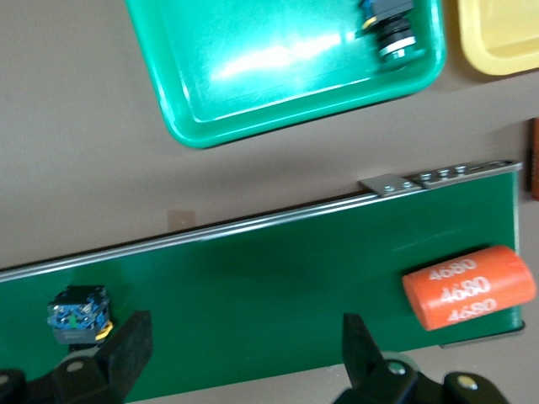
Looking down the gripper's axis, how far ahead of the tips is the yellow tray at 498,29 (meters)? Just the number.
0.150
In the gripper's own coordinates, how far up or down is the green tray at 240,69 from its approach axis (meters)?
up: 0.167
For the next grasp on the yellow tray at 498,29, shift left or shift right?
right
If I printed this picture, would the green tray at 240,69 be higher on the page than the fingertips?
yes
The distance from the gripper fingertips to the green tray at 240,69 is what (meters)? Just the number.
0.232
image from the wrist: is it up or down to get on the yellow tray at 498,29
up
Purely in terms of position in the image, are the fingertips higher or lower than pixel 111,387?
higher
